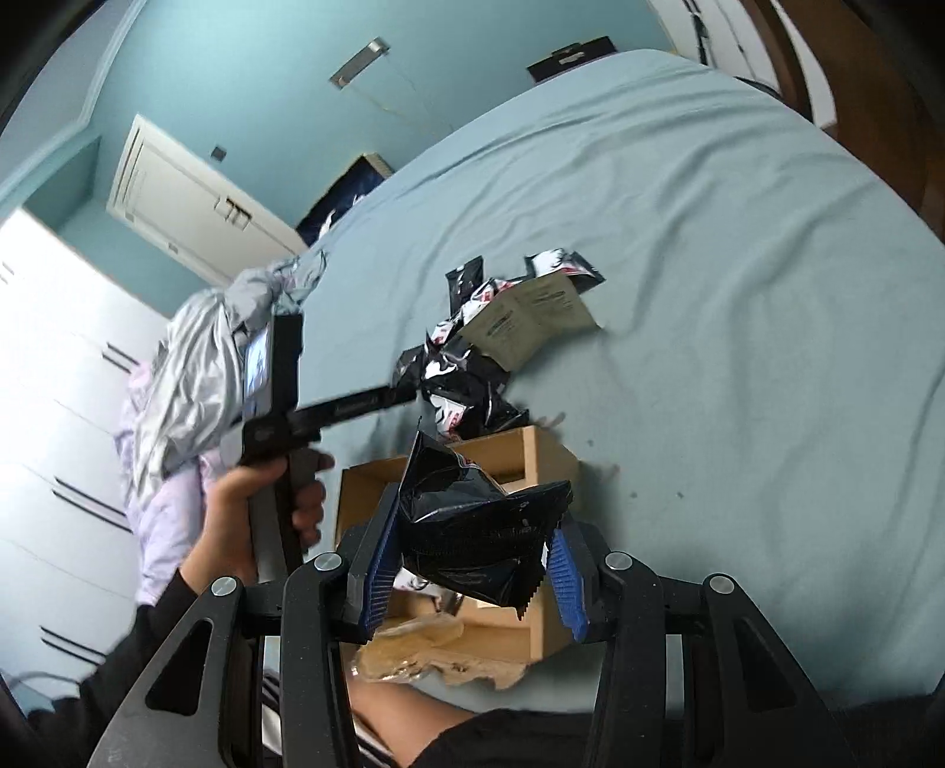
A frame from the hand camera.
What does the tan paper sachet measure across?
~9.0 centimeters

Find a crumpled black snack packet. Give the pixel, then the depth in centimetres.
(481, 533), 10.7 centimeters

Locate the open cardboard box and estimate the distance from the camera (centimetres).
(549, 466), 20.1 centimeters

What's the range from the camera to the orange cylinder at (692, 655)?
I don't see any orange cylinder in this image.

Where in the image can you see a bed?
(738, 296)

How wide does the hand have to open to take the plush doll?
I can't spot any plush doll.

